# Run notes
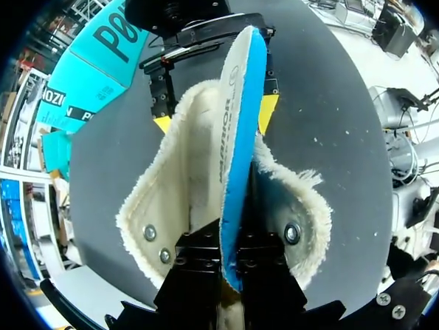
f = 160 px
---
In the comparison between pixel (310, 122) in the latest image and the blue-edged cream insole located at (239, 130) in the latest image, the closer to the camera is the blue-edged cream insole located at (239, 130) in the latest image.
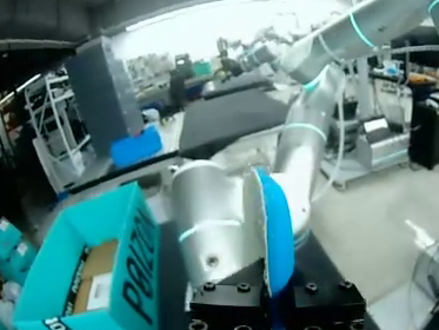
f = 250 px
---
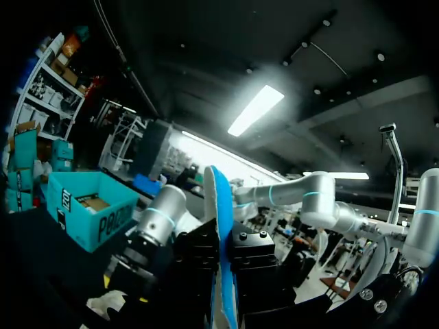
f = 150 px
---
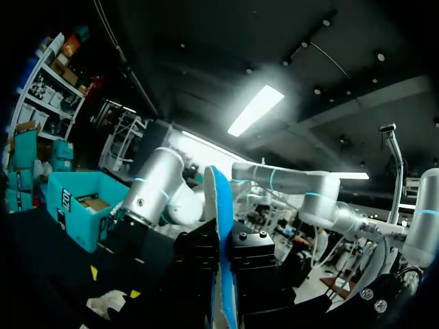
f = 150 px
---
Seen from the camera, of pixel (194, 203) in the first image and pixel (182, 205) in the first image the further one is pixel (194, 203) in the first image.
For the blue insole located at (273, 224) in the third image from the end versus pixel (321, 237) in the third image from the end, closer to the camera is the blue insole located at (273, 224) in the third image from the end.
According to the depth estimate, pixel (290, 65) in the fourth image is 153.4 cm from the camera.
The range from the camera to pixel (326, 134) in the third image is 256.9 cm.
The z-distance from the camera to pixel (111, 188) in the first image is 20.3 cm.
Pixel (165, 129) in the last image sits 174.0 cm from the camera.
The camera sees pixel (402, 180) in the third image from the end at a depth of 157.7 cm.
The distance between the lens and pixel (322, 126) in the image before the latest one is 244.2 cm.
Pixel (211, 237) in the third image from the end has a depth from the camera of 31.6 cm.
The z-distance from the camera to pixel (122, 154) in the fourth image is 320.8 cm.
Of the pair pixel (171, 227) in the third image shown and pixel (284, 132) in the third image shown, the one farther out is pixel (284, 132) in the third image shown.
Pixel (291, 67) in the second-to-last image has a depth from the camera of 157.9 cm.
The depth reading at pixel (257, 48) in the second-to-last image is 149.8 cm.
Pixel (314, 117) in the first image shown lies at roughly 13.9 cm from the camera.
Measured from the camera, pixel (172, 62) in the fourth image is 231.3 cm away.
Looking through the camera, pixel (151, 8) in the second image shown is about 401.1 cm away.
